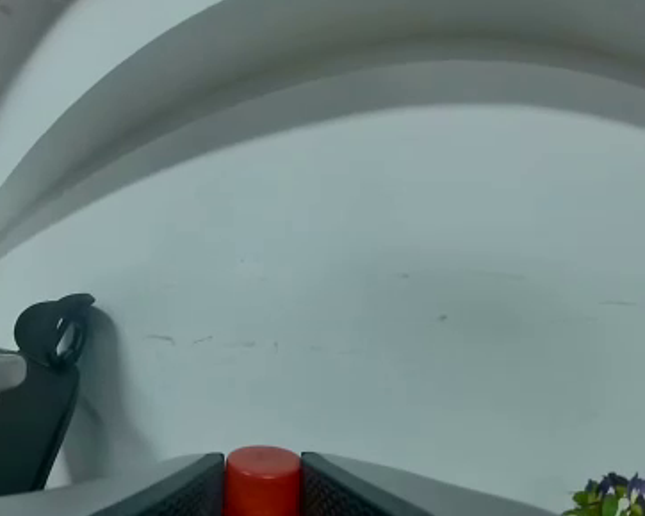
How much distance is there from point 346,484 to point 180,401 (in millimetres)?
442

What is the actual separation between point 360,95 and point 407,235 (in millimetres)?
239

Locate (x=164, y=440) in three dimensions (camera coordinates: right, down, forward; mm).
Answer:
(-291, 341, 372)

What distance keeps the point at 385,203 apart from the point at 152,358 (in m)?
0.478

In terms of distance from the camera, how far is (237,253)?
412 mm

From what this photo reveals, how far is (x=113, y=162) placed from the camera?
0.565 m

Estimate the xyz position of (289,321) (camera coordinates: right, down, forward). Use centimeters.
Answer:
(-4.5, 8.8, 36.8)

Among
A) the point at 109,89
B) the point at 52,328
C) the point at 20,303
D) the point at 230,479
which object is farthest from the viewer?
the point at 20,303

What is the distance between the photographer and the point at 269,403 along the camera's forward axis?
34.7 centimetres

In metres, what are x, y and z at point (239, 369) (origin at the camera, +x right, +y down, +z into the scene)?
(-0.123, 0.168, 0.369)

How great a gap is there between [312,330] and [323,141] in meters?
0.282

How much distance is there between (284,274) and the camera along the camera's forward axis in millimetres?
385

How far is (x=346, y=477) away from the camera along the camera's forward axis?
2.81 inches

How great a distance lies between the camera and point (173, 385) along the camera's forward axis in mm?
391

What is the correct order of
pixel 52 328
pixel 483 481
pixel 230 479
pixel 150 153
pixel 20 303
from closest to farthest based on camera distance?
pixel 230 479 < pixel 483 481 < pixel 52 328 < pixel 150 153 < pixel 20 303

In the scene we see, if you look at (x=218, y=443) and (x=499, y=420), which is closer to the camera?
(x=499, y=420)

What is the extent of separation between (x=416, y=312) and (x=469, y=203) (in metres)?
0.156

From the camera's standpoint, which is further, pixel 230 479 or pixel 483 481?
pixel 483 481

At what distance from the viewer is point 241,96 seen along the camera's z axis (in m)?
0.483

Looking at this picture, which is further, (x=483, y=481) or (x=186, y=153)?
(x=186, y=153)

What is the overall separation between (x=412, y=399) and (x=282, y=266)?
0.826 feet

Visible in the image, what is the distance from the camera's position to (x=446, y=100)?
1.264ft

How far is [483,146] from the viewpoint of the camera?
1.178 feet
